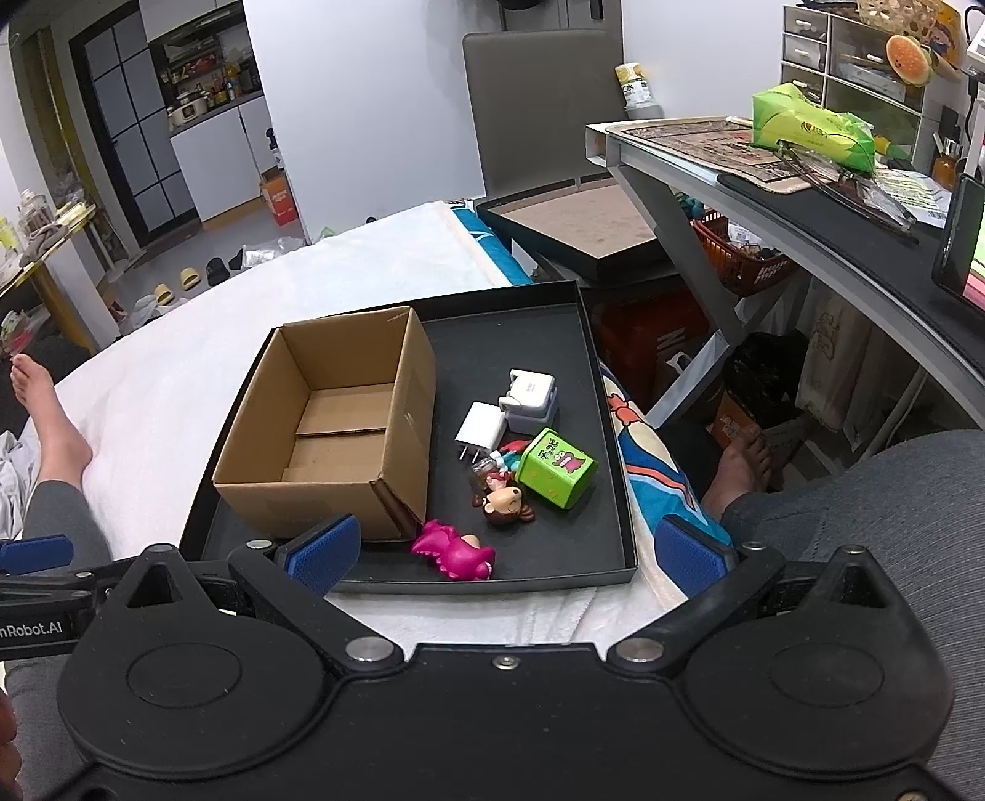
Estimate the distance between the camera and the white plug near column 479, row 429. (Unit: millimetres) -> 412 millimetres
To pick up the green cube near column 556, row 469, how wide is it across? (Unit: millimetres) -> 57 millimetres
What depth would a depth sensor at the camera report for the white charger near column 530, row 401? (Unit: millimetres) -> 395 millimetres
Please identify which of the cardboard box near column 333, row 432 and the pink toy near column 454, row 558 is nearest the camera. -> the pink toy
Which is the more distant of the green cube near column 556, row 469 and the black tray near column 564, row 354? -> the black tray
